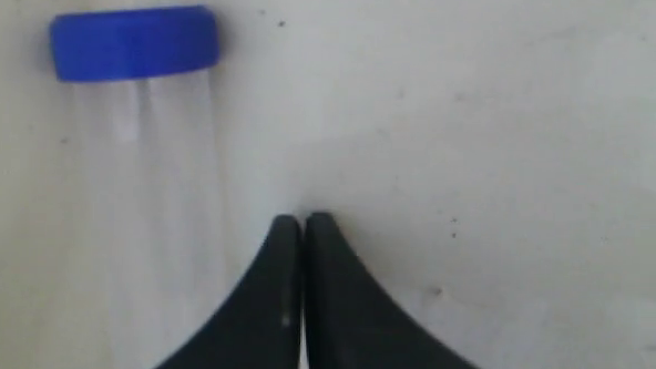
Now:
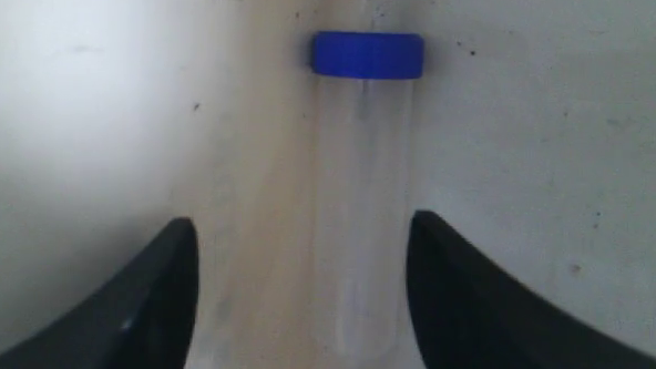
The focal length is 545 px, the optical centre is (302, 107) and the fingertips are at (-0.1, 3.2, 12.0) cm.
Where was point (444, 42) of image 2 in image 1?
[244, 12]
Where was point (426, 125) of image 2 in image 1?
[237, 127]
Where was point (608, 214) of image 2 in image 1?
[468, 219]
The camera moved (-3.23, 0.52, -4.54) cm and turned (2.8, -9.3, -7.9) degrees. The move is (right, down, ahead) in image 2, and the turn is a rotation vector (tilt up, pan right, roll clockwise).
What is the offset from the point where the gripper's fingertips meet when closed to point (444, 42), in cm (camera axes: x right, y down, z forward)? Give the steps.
Match in image 1: (244, 12)
Lens distortion: small
With the camera's turn undone = (244, 12) rotated by (-2.8, 9.3, 7.9) degrees = (344, 38)
Disparity in x = 344 - 444 = -100 px
Pixels from centre = 344 - 302 = 42 px
Depth = (focal length · move right - pixels from centre · move ahead) / disparity = (545 · (-3.23) - 42 · (-4.54)) / (-100) = (-1760.35 - (-190.68)) / (-100) = -1569.67 / (-100) = 15.7 cm
Right of the camera = (x - centre x) · depth / focal length = (444 - 302) · 15.7 / 545 = 4.1 cm
Down from the camera = (y - centre y) · depth / focal length = (42 - 107) · 15.7 / 545 = -1.9 cm
From the fingertips = (right, down, depth) - fingertips = (4.1, -1.9, 15.7) - (-0.1, 3.2, 12.0) = (4.2, -5.1, 3.7) cm
Would closing now pinch that exact spot? no
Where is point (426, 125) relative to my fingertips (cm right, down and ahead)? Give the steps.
Match in image 1: (237, 127)
Lens distortion: small
With the camera's turn undone = (237, 127) rotated by (-2.8, 9.3, 7.9) degrees = (322, 150)
Disparity in x = 322 - 426 = -104 px
Pixels from centre = 322 - 302 = 20 px
Depth = (focal length · move right - pixels from centre · move ahead) / disparity = (545 · (-3.23) - 20 · (-4.54)) / (-104) = (-1760.35 - (-90.8)) / (-104) = -1669.55 / (-104) = 16.1 cm
Right of the camera = (x - centre x) · depth / focal length = (426 - 302) · 16.1 / 545 = 3.7 cm
Down from the camera = (y - centre y) · depth / focal length = (125 - 107) · 16.1 / 545 = 0.5 cm
From the fingertips = (right, down, depth) - fingertips = (3.7, 0.5, 16.1) - (-0.1, 3.2, 12.0) = (3.8, -2.7, 4.1) cm
Would closing now pinch that exact spot? no
